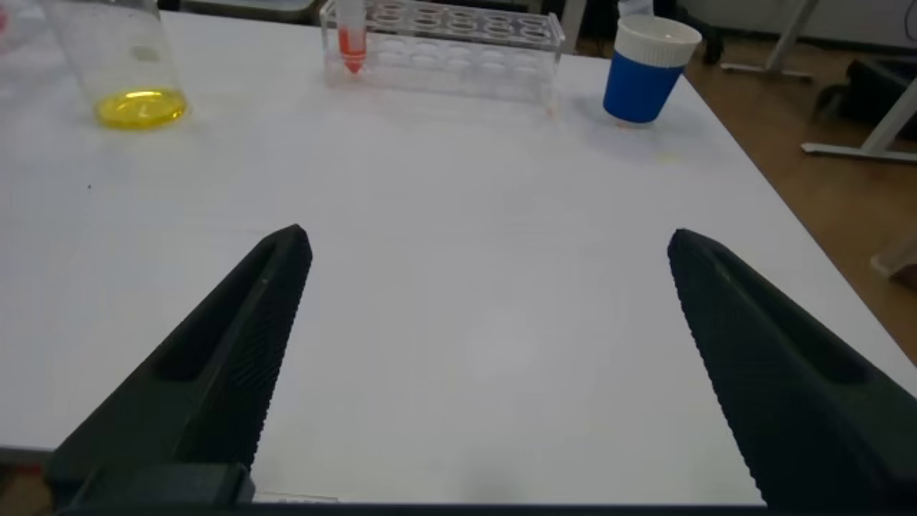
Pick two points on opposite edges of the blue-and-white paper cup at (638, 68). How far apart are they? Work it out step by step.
Physical span ≈ 6.3 cm
Endpoints: (612, 64), (678, 76)
Apparent span = sqrt((678 - 612)^2 + (76 - 64)^2) = 67 px
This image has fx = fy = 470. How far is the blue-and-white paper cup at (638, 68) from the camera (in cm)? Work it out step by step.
Distance = focal length * physical span / apparent span = 470 * 6.3 / 67 = 44.2 cm
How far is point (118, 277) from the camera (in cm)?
28.6
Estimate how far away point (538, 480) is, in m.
0.223
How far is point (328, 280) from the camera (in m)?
0.301
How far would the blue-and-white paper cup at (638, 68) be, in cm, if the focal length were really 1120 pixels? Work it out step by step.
Distance = focal length * physical span / apparent span = 1120 * 6.3 / 67 = 105.3 cm
